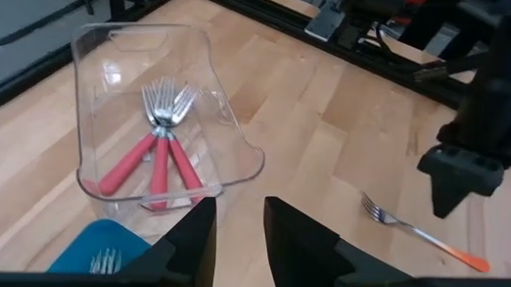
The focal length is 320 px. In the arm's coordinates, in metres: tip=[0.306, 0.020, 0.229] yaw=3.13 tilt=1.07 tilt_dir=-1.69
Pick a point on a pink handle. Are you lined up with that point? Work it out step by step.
Pink handle: pixel (114, 179)
Spot straight below the gripper: below the image
Gap right in the image ≈ -0.081 m
Gap up in the image ≈ 0.161 m
Image right, in the arm's axes = (cos(yaw), sin(yaw)) = (cos(3.13), sin(3.13)) = (-1.000, 0.012)
Image up, in the arm's axes = (-sin(yaw), cos(yaw)) = (-0.012, -1.000)
Move = gap right · image right + gap up · image up = -0.081 · (-1.000, 0.012) + 0.161 · (-0.012, -1.000) = (0.079, -0.162) m
Target = tip + move = (0.306, 0.020) + (0.079, -0.162) = (0.385, -0.142) m
Length of the move = √(0.079² + (-0.162)²) = 0.180 m
Lined up (within 0.02 m)? 0.180 ≥ 0.02, so no
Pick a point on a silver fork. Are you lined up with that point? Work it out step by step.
Silver fork: pixel (105, 264)
Spot straight below the gripper: below the image
Gap right in the image ≈ -0.069 m
Gap up in the image ≈ 0.059 m
Image right, in the arm's axes = (cos(yaw), sin(yaw)) = (cos(3.13), sin(3.13)) = (-1.000, 0.012)
Image up, in the arm's axes = (-sin(yaw), cos(yaw)) = (-0.012, -1.000)
Move = gap right · image right + gap up · image up = -0.069 · (-1.000, 0.012) + 0.059 · (-0.012, -1.000) = (0.068, -0.060) m
Target = tip + move = (0.306, 0.020) + (0.068, -0.060) = (0.374, -0.040) m
Length of the move = √(0.068² + (-0.060)²) = 0.091 m
Lined up (within 0.02 m)? 0.091 ≥ 0.02, so no
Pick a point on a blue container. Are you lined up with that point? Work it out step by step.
Blue container: pixel (105, 233)
Spot straight below the gripper: below the image
Gap right in the image ≈ -0.070 m
Gap up in the image ≈ 0.074 m
Image right, in the arm's axes = (cos(yaw), sin(yaw)) = (cos(3.13), sin(3.13)) = (-1.000, 0.012)
Image up, in the arm's axes = (-sin(yaw), cos(yaw)) = (-0.012, -1.000)
Move = gap right · image right + gap up · image up = -0.070 · (-1.000, 0.012) + 0.074 · (-0.012, -1.000) = (0.069, -0.075) m
Target = tip + move = (0.306, 0.020) + (0.069, -0.075) = (0.375, -0.055) m
Length of the move = √(0.069² + (-0.075)²) = 0.102 m
Lined up (within 0.02 m)? 0.102 ≥ 0.02, so no
